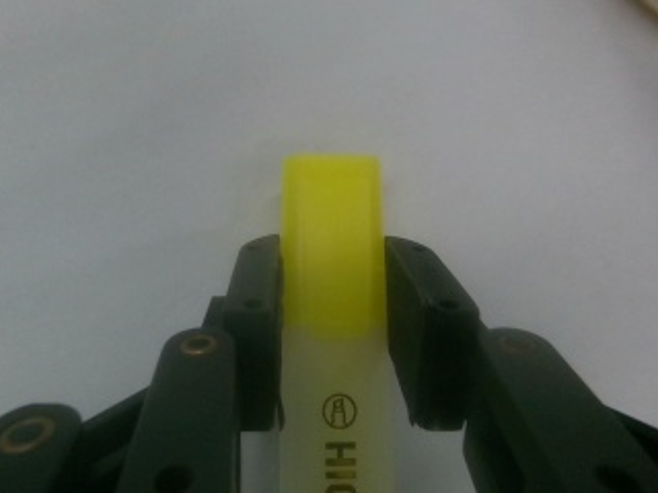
Q: Can you tell how much farther the camera is from the spot at pixel (338, 58) than from the spot at pixel (50, 263)?
A: 2.5 cm
Q: Is the separation between the spot at pixel (426, 342) and the camera under 10 cm? Answer yes or no.
A: yes
Q: Is the yellow highlighter seen at (332, 235) more than 21 cm from where the picture was taken? Answer yes or no.
A: no
Q: is the spot at pixel (401, 292) further away than 4 cm from cam
Answer yes or no.
A: yes
Q: Give me the depth of the spot at pixel (307, 415).
A: 8.2 cm
Q: Please report the distance between the lens and the spot at pixel (494, 183).
A: 13.4 cm
Q: If I drew a straight line from the spot at pixel (307, 415) to the yellow highlighter seen at (332, 235), how long would it be?
A: 3.4 cm
Q: I want to know how far the spot at pixel (426, 342) is from the spot at pixel (494, 183).
A: 7.7 cm
